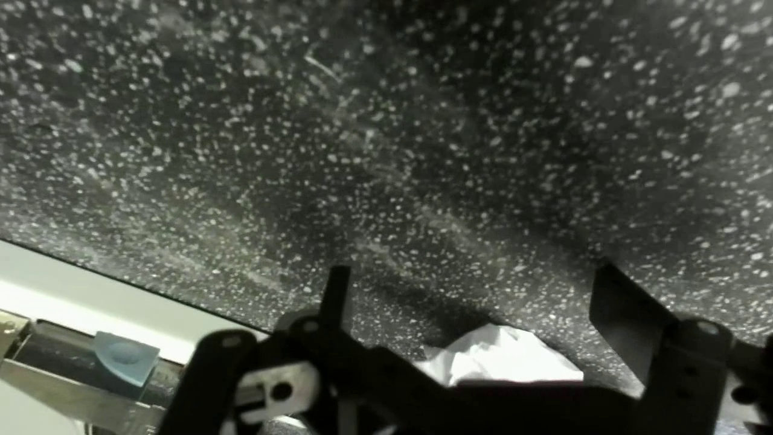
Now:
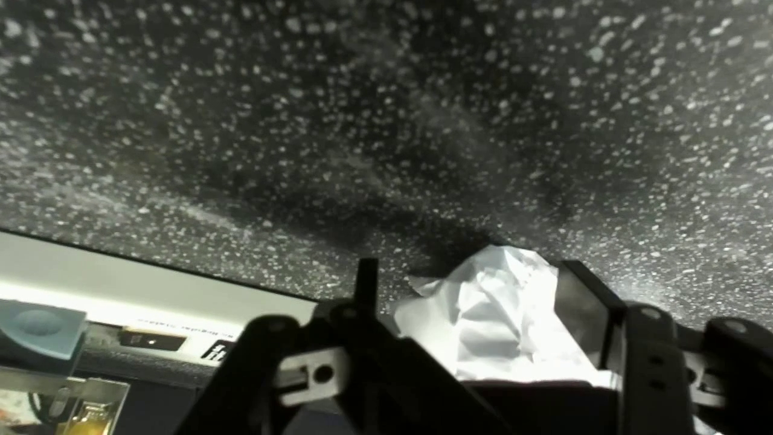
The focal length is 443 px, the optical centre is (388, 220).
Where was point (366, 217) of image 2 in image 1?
[385, 290]
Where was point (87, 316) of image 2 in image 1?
[159, 353]
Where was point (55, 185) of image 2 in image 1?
[158, 248]
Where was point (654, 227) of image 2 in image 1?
hidden
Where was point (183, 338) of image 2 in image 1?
hidden
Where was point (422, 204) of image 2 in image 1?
[430, 284]
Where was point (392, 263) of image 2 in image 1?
[409, 332]
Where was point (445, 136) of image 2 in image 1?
[443, 234]
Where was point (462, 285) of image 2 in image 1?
[457, 354]
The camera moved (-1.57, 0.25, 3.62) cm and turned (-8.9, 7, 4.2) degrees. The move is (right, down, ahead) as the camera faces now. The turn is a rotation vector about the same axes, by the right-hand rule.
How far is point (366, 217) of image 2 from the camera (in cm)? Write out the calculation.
In image 1: (385, 290)
Lens distortion: small
With the camera's turn undone = (385, 290) rotated by (8.9, -7, -4.2) degrees = (333, 223)
Shift in x = 333 - 366 = -33 px
Pixels from centre = 333 - 388 = -55 px
Depth = (focal length * move right - pixels from centre * move ahead) / shift = (443 * (-1.57) - (-55) * 3.62) / (-33) = (-695.51 - (-199.1)) / (-33) = -496.41 / (-33) = 15.0 cm
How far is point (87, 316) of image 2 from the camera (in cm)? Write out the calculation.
In image 1: (159, 353)
Lens distortion: small
With the camera's turn undone = (159, 353) rotated by (8.9, -7, -4.2) degrees = (105, 306)
Shift in x = 105 - 87 = 18 px
Pixels from centre = 105 - 388 = -283 px
Depth = (focal length * move right - pixels from centre * move ahead) / shift = (443 * (-1.57) - (-283) * 3.62) / 18 = (-695.51 - (-1024.46)) / 18 = 328.95 / 18 = 18.3 cm
